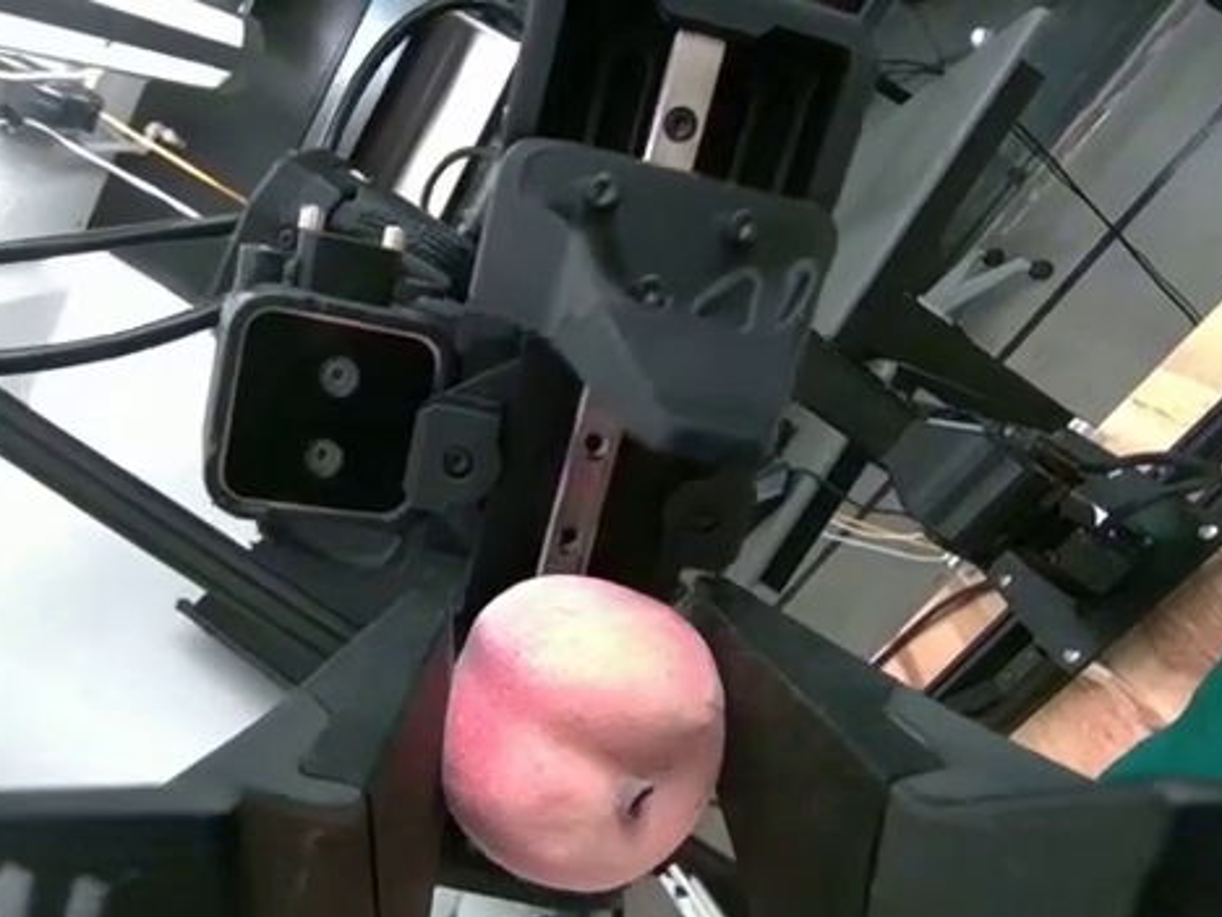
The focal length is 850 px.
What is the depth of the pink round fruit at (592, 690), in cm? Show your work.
True size ≈ 3.2 cm
Edge pixels: (553, 886), (614, 583)
Size in the image = √((614 - 553)² + (886 - 583)²) = 309 px
Depth = focal length × true size / size in the image = 850 × 3.2 / 309 = 8.8 cm
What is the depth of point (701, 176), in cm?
15.6
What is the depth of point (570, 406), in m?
0.15
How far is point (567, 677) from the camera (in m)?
0.09
